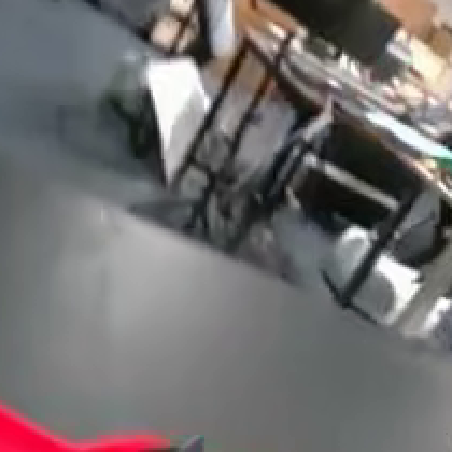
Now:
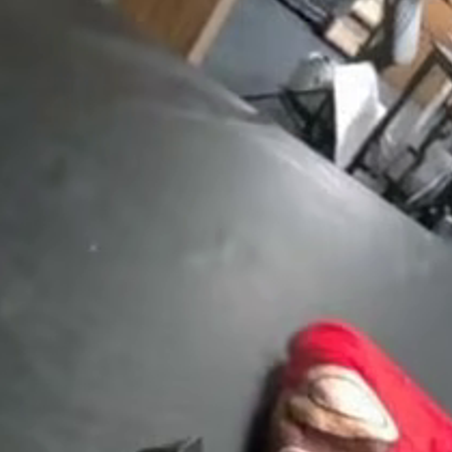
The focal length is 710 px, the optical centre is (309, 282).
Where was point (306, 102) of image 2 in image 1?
[129, 107]
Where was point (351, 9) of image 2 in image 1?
[170, 8]
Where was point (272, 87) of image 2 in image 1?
[92, 95]
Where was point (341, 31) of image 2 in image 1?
[164, 32]
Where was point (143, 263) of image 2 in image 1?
out of view
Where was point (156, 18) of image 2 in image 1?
out of view
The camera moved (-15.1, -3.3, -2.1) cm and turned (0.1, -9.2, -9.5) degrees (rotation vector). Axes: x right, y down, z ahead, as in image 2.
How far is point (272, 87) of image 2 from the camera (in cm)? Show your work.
In image 1: (92, 95)
Lens distortion: small
Without the rotation = (92, 95) rotated by (-0.1, 9.2, 9.5) degrees = (244, 79)
Parallax in x = 244 - 272 = -28 px
Pixels from centre = 244 - 309 = -65 px
Depth = (focal length * move right - pixels from centre * move ahead) / parallax = (710 * (-15.1) - (-65) * (-2.1)) / (-28) = (-10721 - 136.5) / (-28) = -10857.5 / (-28) = 387.8 cm
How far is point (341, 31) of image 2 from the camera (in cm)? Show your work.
In image 1: (164, 32)
Lens distortion: small
Without the rotation = (164, 32) rotated by (-0.1, 9.2, 9.5) degrees = (322, 26)
Parallax in x = 322 - 341 = -19 px
Pixels from centre = 322 - 309 = 13 px
Depth = (focal length * move right - pixels from centre * move ahead) / parallax = (710 * (-15.1) - 13 * (-2.1)) / (-19) = (-10721 - (-27.3)) / (-19) = -10693.7 / (-19) = 562.8 cm
